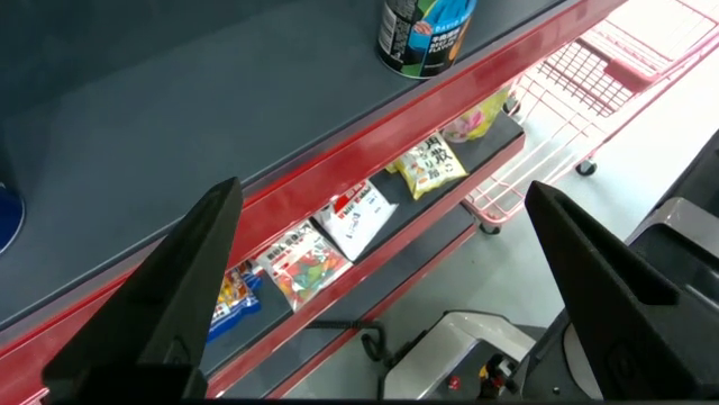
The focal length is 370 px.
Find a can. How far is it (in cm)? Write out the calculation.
Position in the image: (422, 28)
Endpoints: (379, 39), (463, 39)
Size in the image = 463 - 379 = 84 px
Physical size ≈ 6.4 cm
Distance = focal length · physical size / size in the image = 370 · 6.4 / 84 = 28.2 cm
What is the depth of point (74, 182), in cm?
22.5
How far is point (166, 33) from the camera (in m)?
0.29
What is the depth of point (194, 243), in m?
0.09
